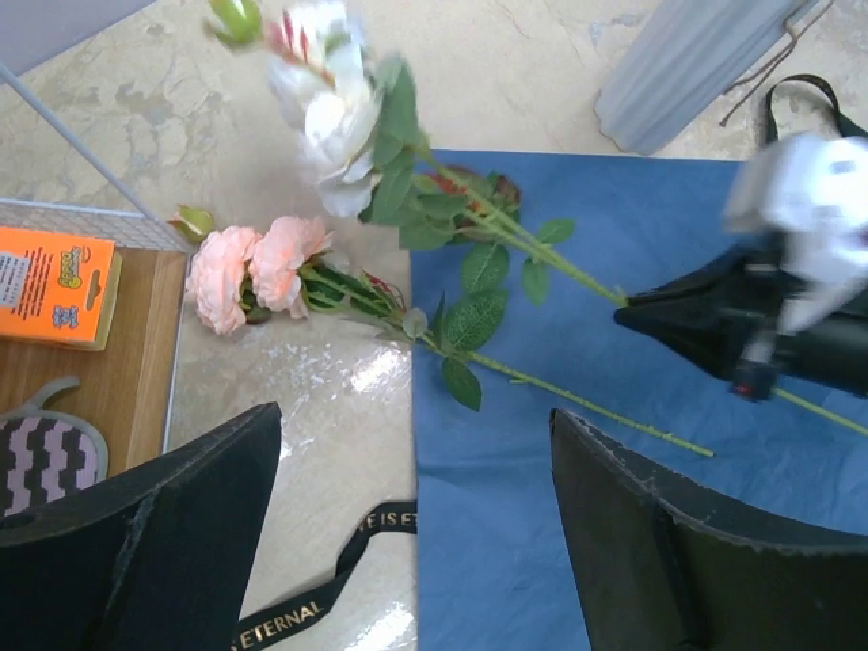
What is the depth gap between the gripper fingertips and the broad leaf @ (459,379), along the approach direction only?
~13.8 centimetres

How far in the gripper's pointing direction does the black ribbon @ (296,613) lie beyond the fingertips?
~1.9 centimetres

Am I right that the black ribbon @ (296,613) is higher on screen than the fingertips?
No

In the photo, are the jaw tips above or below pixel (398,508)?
Above

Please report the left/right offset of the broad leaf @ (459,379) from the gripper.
Right by 2.0 centimetres

